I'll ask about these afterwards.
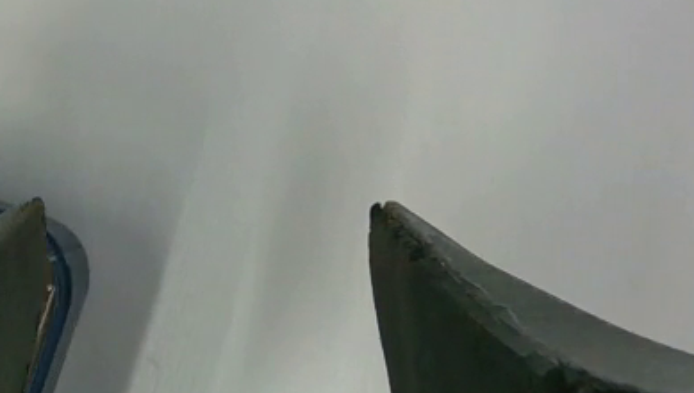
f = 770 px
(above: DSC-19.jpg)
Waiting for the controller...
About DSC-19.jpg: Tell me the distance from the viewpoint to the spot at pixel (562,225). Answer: 30.5 cm
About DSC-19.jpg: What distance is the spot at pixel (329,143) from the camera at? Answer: 28.5 cm
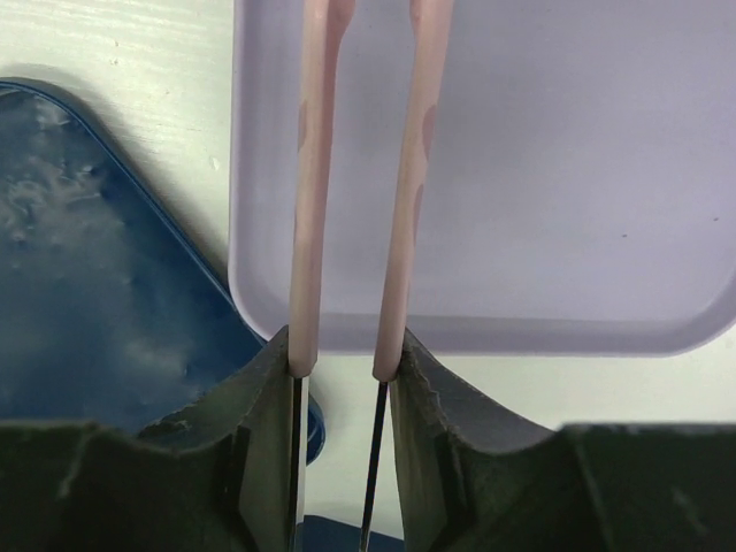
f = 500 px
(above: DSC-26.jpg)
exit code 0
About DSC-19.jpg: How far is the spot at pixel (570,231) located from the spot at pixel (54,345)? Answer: 19.0 cm
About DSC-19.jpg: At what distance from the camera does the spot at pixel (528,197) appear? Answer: 30.2 cm
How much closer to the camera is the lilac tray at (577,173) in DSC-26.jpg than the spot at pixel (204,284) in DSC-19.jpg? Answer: 9.0 cm
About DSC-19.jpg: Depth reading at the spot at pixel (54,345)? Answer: 21.3 cm
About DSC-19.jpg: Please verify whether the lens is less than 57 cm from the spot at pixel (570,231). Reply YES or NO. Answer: YES
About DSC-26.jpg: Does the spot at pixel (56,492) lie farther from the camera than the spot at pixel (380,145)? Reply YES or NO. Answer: NO
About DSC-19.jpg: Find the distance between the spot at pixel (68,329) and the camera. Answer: 22.7 cm
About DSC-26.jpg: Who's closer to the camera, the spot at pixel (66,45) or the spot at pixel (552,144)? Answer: the spot at pixel (66,45)
